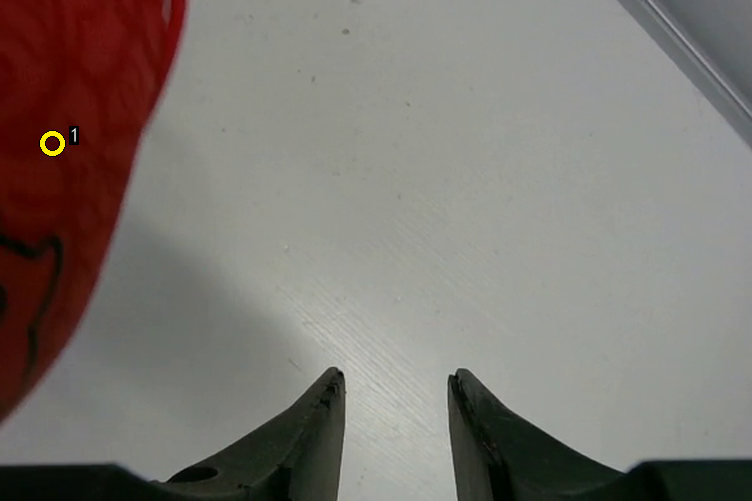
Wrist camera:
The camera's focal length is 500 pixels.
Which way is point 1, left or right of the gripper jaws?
Left.

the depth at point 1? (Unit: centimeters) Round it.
6 centimeters.

